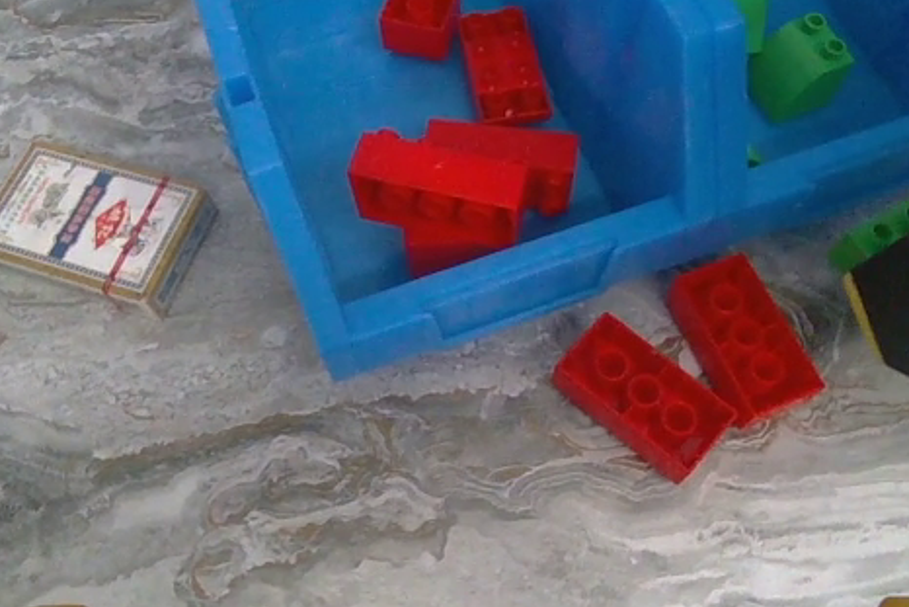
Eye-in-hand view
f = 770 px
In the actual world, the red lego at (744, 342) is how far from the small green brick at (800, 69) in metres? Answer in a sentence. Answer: It's about 0.134 metres.
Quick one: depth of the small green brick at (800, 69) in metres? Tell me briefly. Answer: About 0.339 metres from the camera.
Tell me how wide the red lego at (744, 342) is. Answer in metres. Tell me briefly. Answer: Maybe 0.036 metres.
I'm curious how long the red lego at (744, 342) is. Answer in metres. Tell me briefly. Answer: around 0.063 metres
